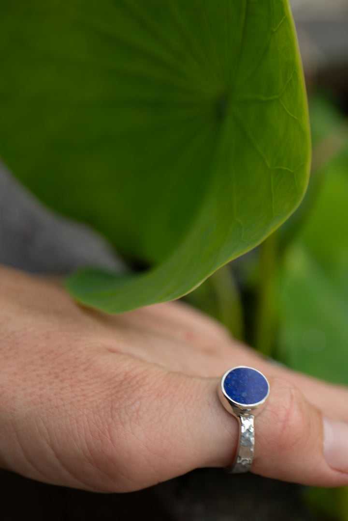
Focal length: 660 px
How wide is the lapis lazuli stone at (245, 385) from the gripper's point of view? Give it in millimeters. 10 mm wide.
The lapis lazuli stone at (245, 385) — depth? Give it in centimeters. Looks like 14.8 cm.
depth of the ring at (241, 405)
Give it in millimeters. It's 144 mm away.
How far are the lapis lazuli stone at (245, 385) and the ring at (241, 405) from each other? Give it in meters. It comes to 0.005 m.
